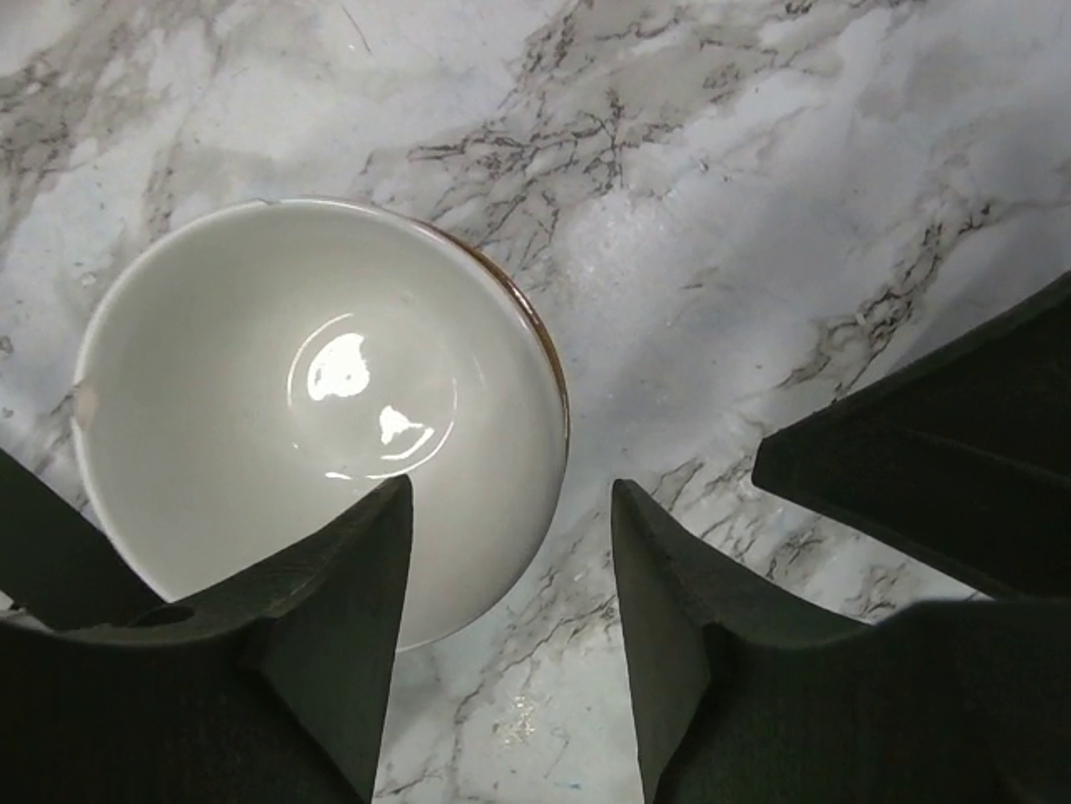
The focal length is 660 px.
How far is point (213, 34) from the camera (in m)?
0.24
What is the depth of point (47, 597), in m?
0.19
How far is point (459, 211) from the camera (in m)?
0.24
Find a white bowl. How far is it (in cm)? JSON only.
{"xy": [320, 404], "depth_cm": 20.5}
